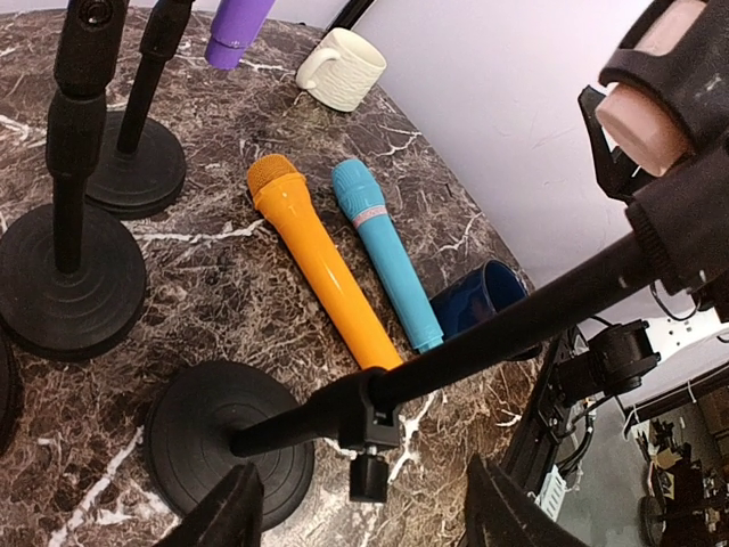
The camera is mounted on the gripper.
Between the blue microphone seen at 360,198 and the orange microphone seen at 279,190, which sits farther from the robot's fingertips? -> The blue microphone.
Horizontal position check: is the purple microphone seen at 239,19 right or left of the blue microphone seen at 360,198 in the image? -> Left.
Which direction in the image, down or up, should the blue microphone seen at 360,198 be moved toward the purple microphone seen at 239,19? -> Up.
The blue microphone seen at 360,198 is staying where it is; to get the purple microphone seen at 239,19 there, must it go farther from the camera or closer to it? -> Farther.
